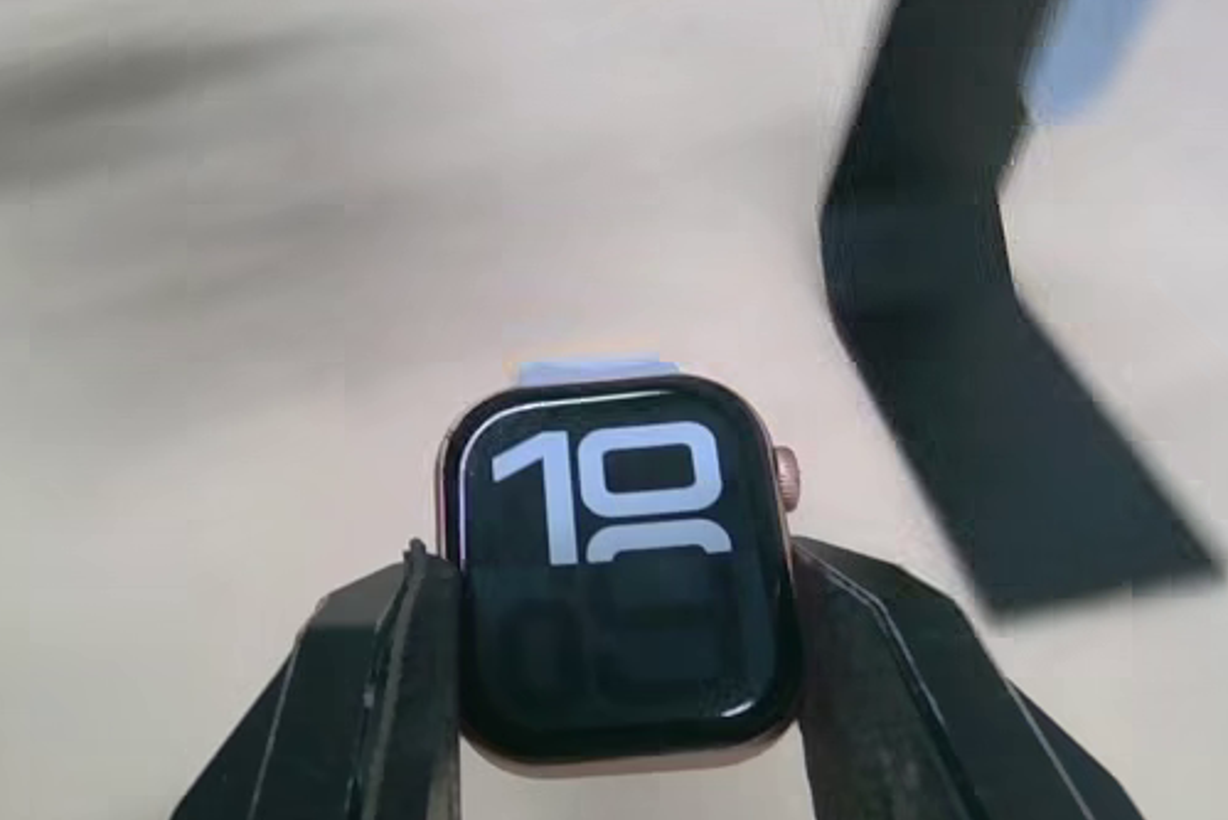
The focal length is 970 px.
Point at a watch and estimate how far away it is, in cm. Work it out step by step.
Location: (618, 574)
Opposite edges: (599, 379), (636, 759)
Size in pixels = sqrt((636 - 599)^2 + (759 - 379)^2) = 382 px
Real size: about 3.9 cm
Distance = focal length * real size / size in pixels = 970 * 3.9 / 382 = 9.9 cm
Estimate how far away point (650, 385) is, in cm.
10.2
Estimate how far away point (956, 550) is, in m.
0.204
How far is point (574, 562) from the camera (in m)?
0.094
